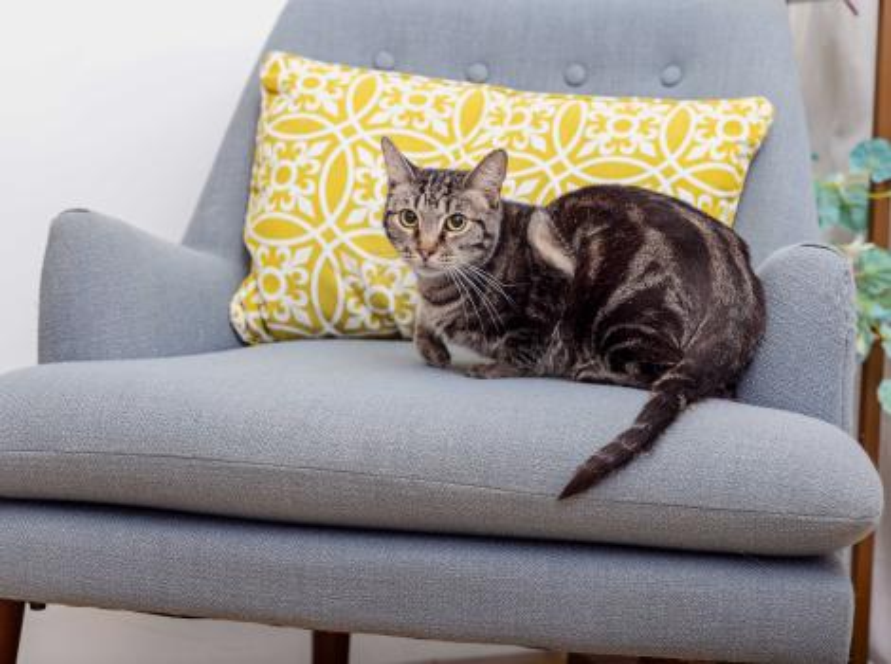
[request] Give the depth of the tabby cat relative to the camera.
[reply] about 1.20 meters
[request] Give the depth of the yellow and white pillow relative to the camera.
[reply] about 1.39 meters
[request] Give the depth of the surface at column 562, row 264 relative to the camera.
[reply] about 1.22 meters
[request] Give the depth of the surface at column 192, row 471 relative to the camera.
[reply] about 1.04 meters
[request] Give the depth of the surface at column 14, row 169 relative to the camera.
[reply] about 1.55 meters
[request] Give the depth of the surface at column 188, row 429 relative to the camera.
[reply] about 1.05 meters
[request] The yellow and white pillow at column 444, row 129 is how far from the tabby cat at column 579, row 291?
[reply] about 0.27 meters
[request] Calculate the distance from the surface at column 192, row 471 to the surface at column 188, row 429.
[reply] about 0.03 meters
